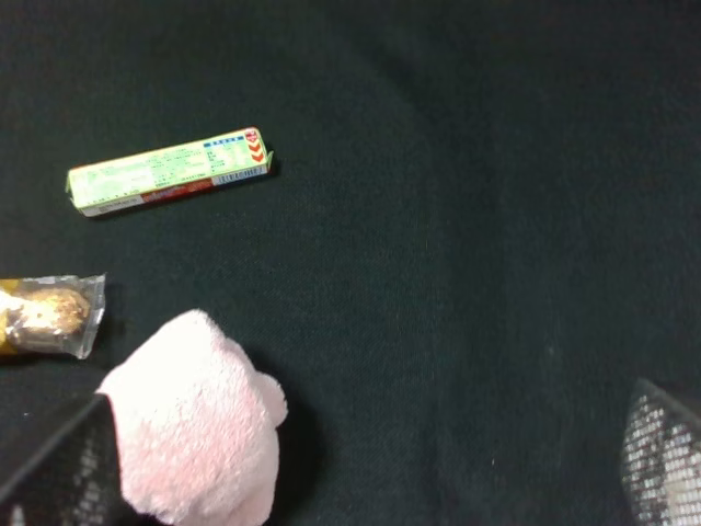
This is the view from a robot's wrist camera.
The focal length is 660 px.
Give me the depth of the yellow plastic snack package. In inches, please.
15.5 inches
